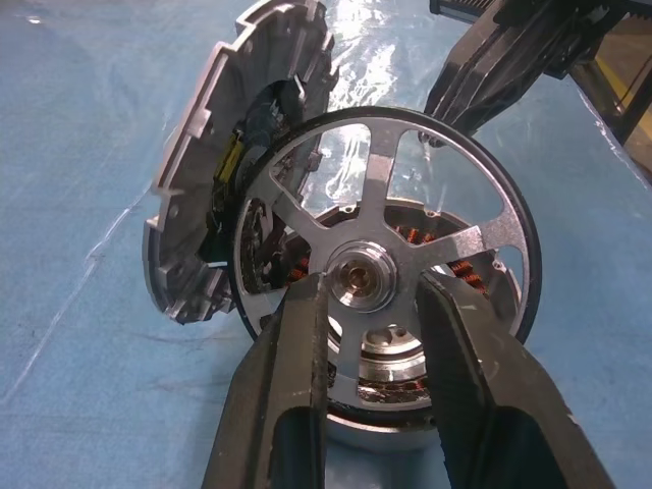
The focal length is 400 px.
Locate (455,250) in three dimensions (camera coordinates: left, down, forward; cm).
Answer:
(-3.2, 0.1, 10.1)

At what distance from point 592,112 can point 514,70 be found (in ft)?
0.587

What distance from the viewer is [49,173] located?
9.62 inches

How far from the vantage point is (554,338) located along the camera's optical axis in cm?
16.6

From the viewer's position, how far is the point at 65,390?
154mm

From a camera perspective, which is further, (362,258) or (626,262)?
(626,262)

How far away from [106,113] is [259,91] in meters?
0.245

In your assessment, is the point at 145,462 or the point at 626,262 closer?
the point at 145,462

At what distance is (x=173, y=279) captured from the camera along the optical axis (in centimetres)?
9.4

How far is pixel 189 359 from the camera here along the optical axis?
0.161m

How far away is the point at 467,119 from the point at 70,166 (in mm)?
237

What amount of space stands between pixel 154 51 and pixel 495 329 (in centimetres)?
39.4

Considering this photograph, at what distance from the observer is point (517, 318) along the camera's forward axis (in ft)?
0.349

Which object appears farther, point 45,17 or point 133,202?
point 45,17

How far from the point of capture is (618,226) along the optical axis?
0.677ft

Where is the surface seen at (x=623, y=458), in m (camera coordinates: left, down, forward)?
(-0.101, 0.073, 0.137)

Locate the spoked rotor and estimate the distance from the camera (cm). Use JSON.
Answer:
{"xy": [479, 239], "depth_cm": 10.0}

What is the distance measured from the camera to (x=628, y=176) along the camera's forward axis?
0.763 ft
